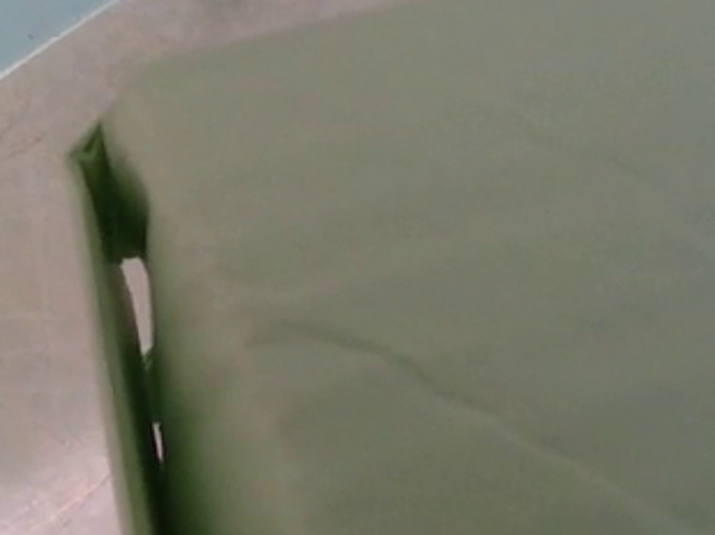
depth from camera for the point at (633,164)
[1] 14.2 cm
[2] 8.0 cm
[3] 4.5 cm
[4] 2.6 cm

[2]

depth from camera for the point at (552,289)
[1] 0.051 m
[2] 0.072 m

[2]

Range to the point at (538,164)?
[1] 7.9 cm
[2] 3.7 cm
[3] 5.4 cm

[1]

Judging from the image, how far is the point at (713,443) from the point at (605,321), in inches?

0.4 in

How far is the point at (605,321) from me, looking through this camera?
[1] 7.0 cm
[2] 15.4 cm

[1]

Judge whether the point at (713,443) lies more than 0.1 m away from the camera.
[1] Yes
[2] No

[2]

